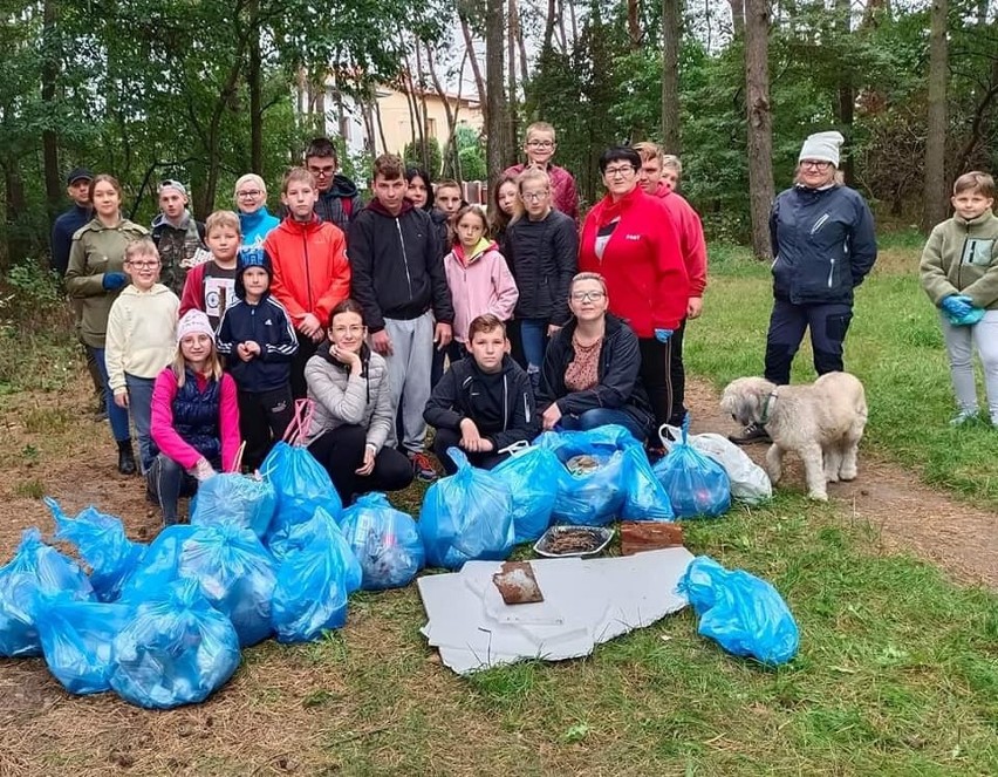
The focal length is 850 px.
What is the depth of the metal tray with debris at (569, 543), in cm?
387.7
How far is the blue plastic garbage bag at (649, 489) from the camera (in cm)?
403.5
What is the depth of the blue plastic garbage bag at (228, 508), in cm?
351.6
